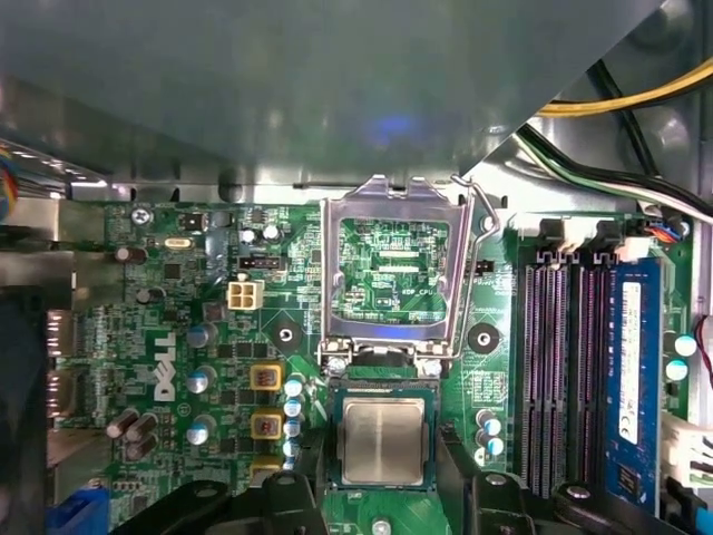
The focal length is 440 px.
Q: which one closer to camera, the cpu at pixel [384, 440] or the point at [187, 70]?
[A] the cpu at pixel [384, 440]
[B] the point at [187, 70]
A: [B] the point at [187, 70]
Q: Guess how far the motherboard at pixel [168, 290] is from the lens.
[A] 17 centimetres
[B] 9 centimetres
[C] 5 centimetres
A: [A] 17 centimetres
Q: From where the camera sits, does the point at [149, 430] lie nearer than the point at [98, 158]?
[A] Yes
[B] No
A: [B] No
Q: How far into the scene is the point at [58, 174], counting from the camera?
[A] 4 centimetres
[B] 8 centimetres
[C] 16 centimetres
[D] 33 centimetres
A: [C] 16 centimetres
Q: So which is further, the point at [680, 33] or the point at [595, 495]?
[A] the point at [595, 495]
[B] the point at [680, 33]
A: [B] the point at [680, 33]
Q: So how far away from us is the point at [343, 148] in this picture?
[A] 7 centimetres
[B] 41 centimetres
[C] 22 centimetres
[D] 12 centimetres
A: [D] 12 centimetres
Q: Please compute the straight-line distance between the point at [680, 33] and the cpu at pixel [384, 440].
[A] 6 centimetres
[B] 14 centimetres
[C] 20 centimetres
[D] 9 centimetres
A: [C] 20 centimetres
